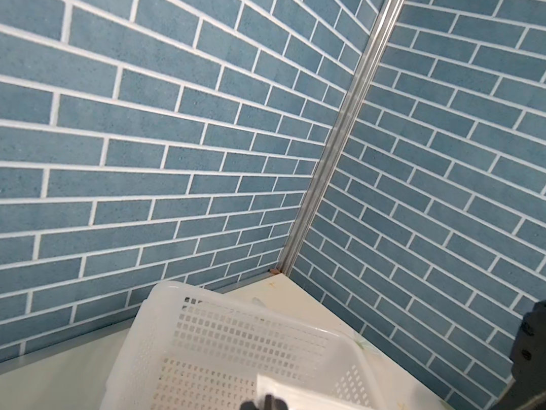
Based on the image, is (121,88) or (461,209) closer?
(121,88)

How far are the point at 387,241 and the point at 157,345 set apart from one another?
53.4 cm

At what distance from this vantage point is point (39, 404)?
0.397m

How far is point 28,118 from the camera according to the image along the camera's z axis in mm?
342

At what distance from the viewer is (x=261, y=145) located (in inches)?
26.44

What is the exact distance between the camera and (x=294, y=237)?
0.918m

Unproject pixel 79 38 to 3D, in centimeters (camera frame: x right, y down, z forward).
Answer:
(-20.0, -16.0, 34.6)

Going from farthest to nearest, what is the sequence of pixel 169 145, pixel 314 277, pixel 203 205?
pixel 314 277
pixel 203 205
pixel 169 145

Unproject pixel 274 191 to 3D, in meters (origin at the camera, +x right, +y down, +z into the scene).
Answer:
(0.000, -0.026, 0.783)

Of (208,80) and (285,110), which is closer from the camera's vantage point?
(208,80)

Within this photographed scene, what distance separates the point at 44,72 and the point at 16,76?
0.081 ft

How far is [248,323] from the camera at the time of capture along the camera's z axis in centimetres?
53.7

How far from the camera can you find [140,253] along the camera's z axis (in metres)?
0.551

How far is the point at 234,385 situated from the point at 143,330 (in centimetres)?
17.6

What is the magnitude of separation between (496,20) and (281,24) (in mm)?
410

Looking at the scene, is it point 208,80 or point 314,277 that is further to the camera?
point 314,277

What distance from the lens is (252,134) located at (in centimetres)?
63.3

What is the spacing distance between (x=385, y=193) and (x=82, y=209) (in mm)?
616

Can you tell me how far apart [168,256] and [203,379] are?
203mm

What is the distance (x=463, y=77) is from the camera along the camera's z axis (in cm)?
68.5

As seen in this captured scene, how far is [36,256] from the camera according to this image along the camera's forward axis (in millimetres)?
414

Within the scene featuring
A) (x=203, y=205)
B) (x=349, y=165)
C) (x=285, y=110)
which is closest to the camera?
(x=203, y=205)

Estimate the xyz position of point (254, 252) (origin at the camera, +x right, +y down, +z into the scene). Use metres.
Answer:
(-0.049, 0.112, 0.840)
